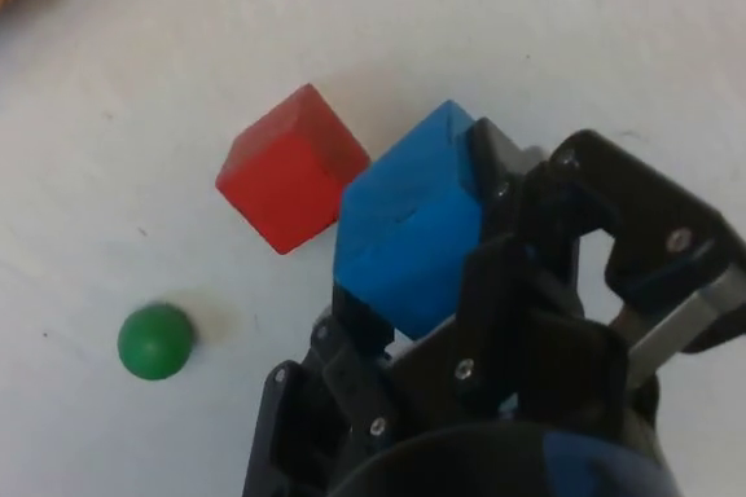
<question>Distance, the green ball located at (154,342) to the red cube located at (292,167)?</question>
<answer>0.150 m</answer>
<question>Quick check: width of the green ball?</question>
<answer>0.042 m</answer>
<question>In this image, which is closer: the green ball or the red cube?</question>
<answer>The red cube</answer>
